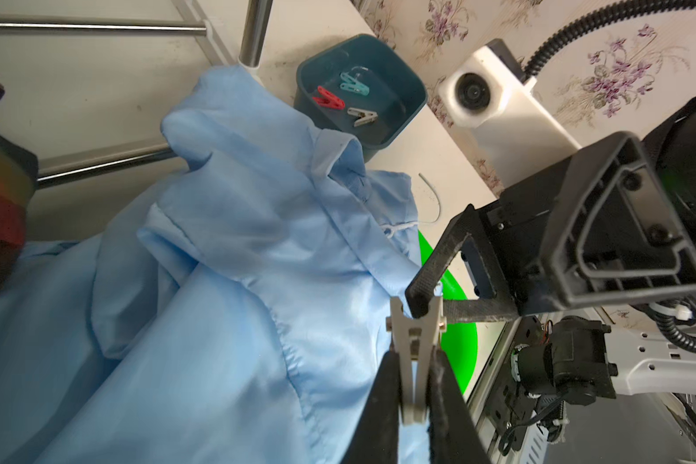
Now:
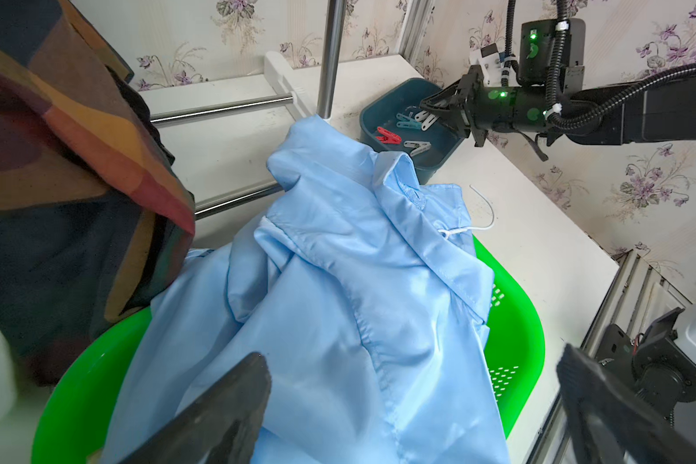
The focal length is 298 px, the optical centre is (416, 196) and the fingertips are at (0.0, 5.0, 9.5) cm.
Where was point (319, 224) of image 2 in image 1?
[236, 223]
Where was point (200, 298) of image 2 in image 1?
[45, 321]
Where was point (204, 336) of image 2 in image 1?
[52, 385]
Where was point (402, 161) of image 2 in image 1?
[350, 146]
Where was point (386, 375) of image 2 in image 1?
[318, 424]
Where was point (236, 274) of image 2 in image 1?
[107, 285]
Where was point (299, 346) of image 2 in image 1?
[201, 389]
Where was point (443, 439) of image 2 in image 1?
out of view
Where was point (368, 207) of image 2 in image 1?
[302, 198]
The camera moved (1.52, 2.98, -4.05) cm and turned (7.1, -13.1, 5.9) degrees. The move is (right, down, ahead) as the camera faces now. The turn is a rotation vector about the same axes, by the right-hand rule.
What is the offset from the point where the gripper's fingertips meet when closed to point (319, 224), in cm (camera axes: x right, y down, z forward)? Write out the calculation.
Same point in image 1: (236, 223)
Lens distortion: small
With the camera's turn undone = (236, 223) rotated by (-7.1, 13.1, -5.9) degrees = (321, 270)
Parallax in y = 270 - 224 = 46 px
Pixels from centre = 270 - 196 = 74 px
Depth = (focal length * move down - pixels from centre * move ahead) / parallax = (298 * 2.98 - 74 * (-4.05)) / 46 = (888.04 - (-299.7)) / 46 = 1187.74 / 46 = 25.8 cm
Right of the camera: about -8.4 cm
Down from the camera: about 2.2 cm
From the fingertips = (right, down, depth) - fingertips = (-8.4, 2.2, 25.8) - (0.0, 5.0, 9.5) = (-8.4, -2.8, 16.3) cm
Would the fingertips close on that exact spot? no
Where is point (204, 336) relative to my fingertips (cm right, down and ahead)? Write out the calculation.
Same point in image 1: (52, 385)
Lens distortion: small
With the camera's turn undone = (52, 385) rotated by (-7.1, 13.1, -5.9) degrees = (184, 424)
Parallax in y = 424 - 336 = 88 px
Pixels from centre = 424 - 196 = 228 px
Depth = (focal length * move down - pixels from centre * move ahead) / parallax = (298 * 2.98 - 228 * (-4.05)) / 88 = (888.04 - (-923.4)) / 88 = 1811.44 / 88 = 20.6 cm
Right of the camera: about -14.7 cm
Down from the camera: about 9.1 cm
From the fingertips = (right, down, depth) - fingertips = (-14.7, 9.1, 20.6) - (0.0, 5.0, 9.5) = (-14.7, 4.1, 11.1) cm
Would the fingertips close on that exact spot? no
